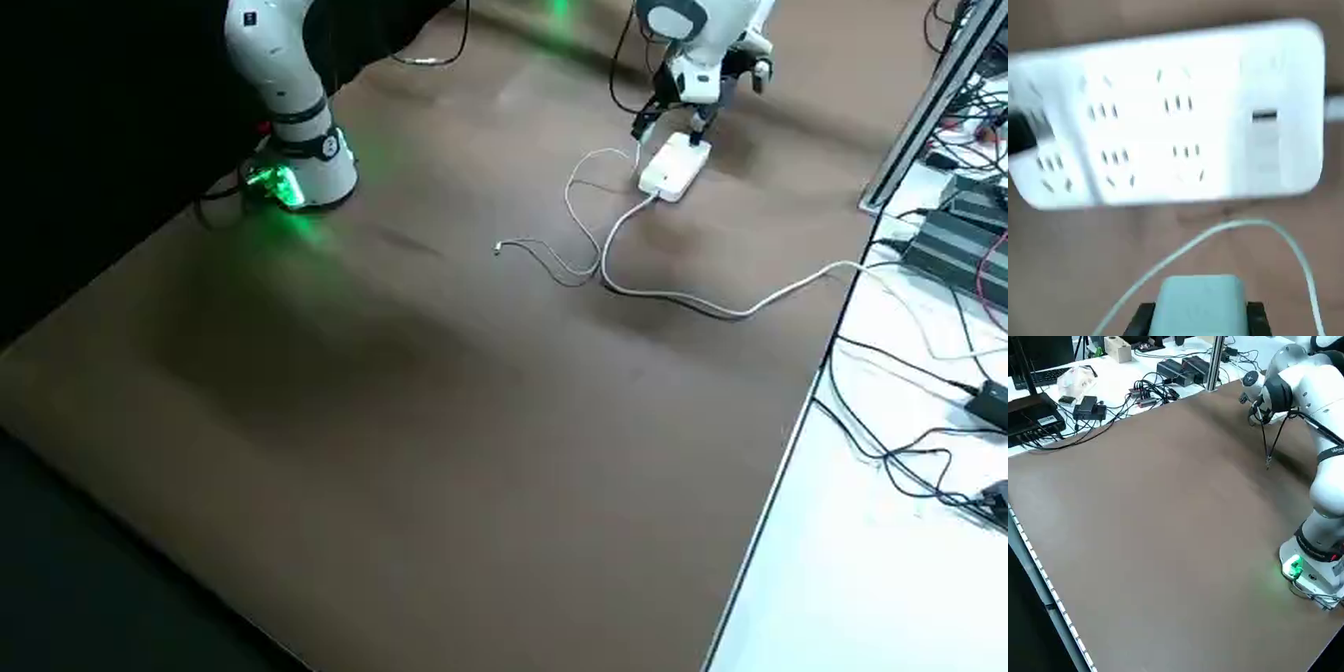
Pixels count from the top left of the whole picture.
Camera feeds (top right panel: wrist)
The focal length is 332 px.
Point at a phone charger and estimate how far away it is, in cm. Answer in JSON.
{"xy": [1197, 331], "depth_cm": 12.2}
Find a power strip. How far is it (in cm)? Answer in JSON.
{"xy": [1161, 114], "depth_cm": 17.2}
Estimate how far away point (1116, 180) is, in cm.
19.3
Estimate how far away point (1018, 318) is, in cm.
29.6
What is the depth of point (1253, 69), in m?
0.16
